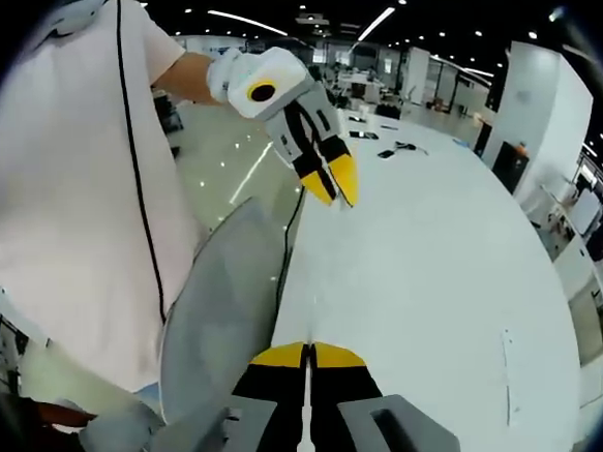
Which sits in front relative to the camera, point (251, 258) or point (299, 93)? Point (299, 93)
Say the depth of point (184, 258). 29.0 centimeters
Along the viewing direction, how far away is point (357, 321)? 39.4 centimeters
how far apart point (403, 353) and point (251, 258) 36.0 centimeters
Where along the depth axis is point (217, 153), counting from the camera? 316.3 centimeters
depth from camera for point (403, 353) 33.9 centimeters
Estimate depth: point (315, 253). 51.6 centimeters
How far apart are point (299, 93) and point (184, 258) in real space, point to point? 26.7 centimeters
